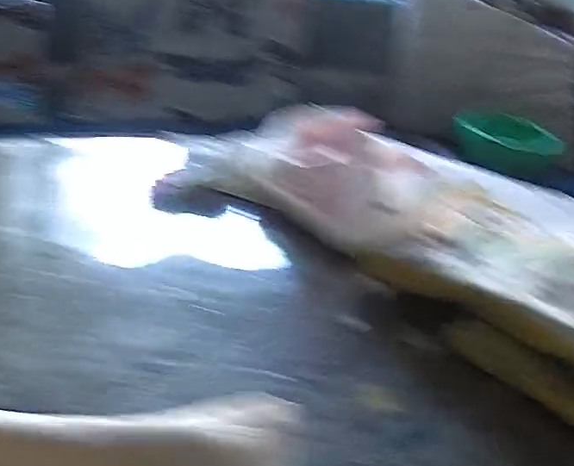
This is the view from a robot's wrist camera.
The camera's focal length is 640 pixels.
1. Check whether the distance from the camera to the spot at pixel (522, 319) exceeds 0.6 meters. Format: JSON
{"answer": false}
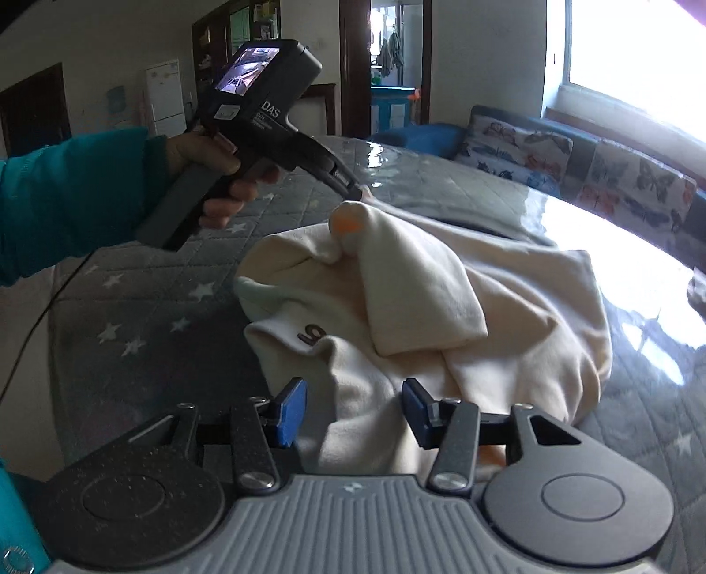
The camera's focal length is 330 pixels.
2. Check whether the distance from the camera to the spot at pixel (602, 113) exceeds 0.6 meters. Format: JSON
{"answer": true}
